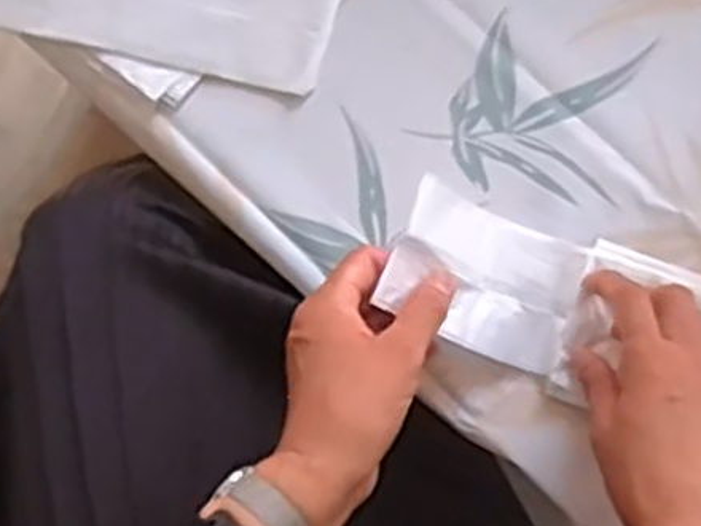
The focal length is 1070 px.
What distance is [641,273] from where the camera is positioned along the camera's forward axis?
0.609m

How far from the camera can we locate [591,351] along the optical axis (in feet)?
2.000

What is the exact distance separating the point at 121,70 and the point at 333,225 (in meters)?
0.168

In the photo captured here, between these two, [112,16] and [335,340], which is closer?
[335,340]

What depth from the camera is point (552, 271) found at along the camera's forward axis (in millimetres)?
626

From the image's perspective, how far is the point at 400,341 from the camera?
21.69 inches

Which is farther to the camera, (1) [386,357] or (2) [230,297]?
(2) [230,297]

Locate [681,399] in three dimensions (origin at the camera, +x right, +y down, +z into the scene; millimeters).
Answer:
(163, 69, 520)

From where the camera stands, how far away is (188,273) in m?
0.641

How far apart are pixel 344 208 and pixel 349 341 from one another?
127 millimetres

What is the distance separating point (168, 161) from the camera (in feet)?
2.267

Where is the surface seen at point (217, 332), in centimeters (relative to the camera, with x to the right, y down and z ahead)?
(-7.0, 3.7, 62.5)

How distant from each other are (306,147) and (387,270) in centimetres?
12.5

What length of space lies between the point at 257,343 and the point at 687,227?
25.5cm

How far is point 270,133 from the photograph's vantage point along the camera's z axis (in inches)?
26.46

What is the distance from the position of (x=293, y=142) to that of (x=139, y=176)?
0.115 m

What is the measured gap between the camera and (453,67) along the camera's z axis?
65.7cm

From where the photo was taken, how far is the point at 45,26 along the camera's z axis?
71.7cm

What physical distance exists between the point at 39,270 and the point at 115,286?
0.046m

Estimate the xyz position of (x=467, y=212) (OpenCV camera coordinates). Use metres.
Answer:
(0.068, -0.029, 0.620)
